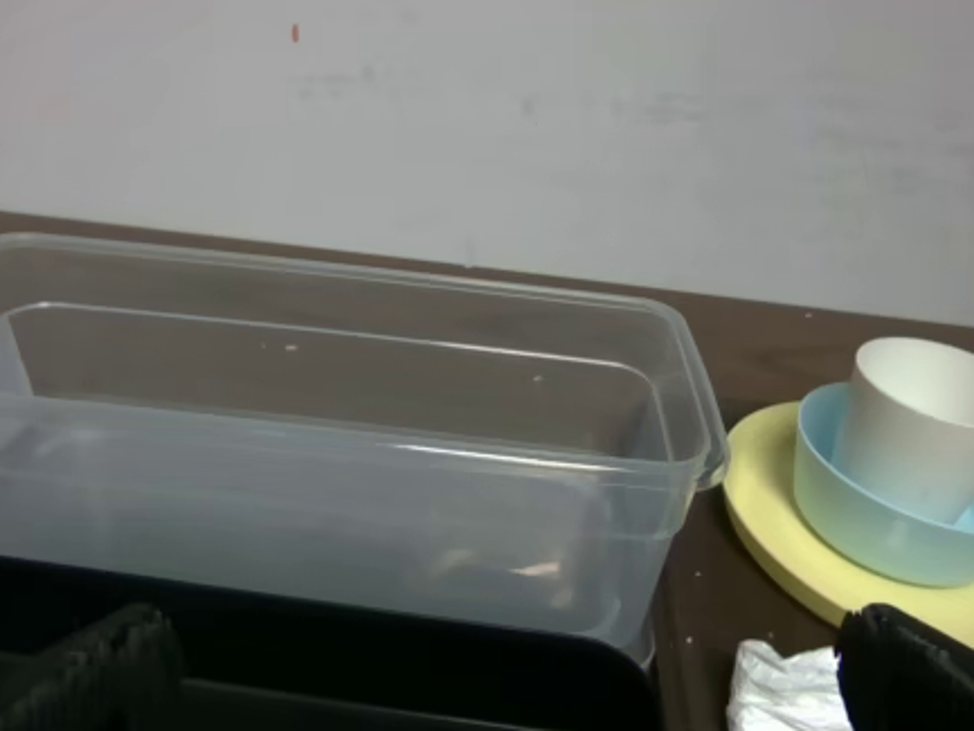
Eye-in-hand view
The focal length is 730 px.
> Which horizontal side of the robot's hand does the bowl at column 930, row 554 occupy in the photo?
right
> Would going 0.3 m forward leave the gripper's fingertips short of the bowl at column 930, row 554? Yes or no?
No.
